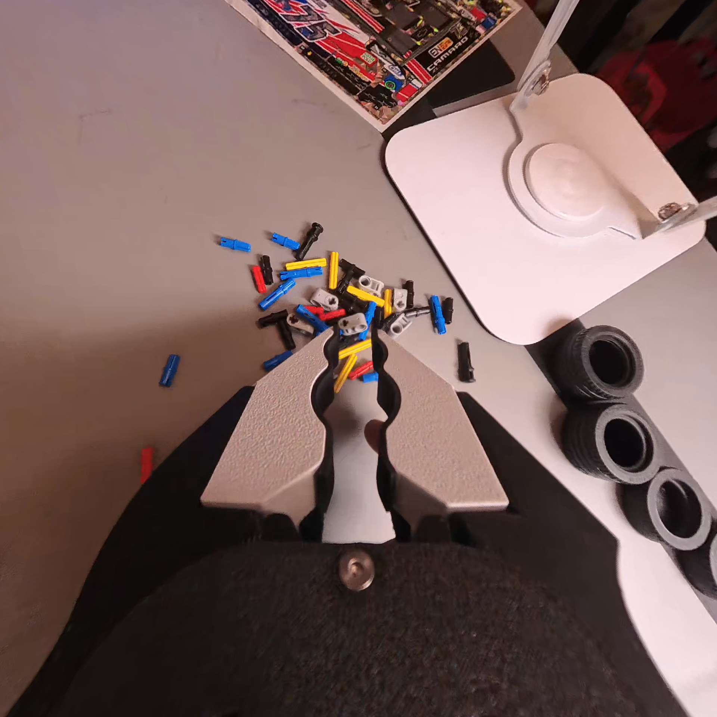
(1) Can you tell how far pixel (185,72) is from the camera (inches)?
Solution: about 7.6 in
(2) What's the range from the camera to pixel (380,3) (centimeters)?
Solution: about 23.5 cm
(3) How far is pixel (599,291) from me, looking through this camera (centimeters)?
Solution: about 20.5 cm
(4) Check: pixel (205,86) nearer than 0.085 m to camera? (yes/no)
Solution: no
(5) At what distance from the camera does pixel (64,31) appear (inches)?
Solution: about 7.3 in
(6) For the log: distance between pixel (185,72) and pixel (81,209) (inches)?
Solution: about 4.5 in
